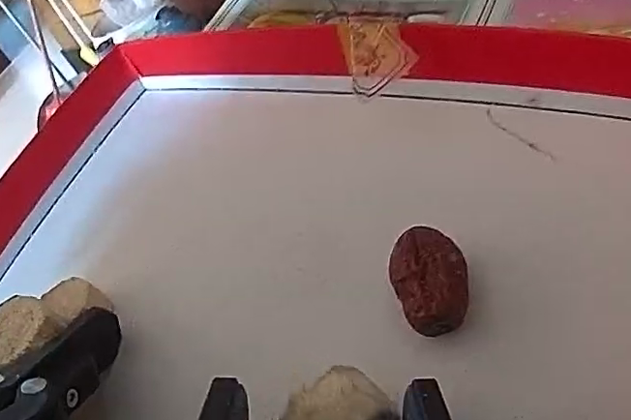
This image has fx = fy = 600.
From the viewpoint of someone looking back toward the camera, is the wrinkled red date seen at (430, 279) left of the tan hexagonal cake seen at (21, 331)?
Yes

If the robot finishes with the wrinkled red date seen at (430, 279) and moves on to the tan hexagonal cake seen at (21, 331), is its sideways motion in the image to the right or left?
Left

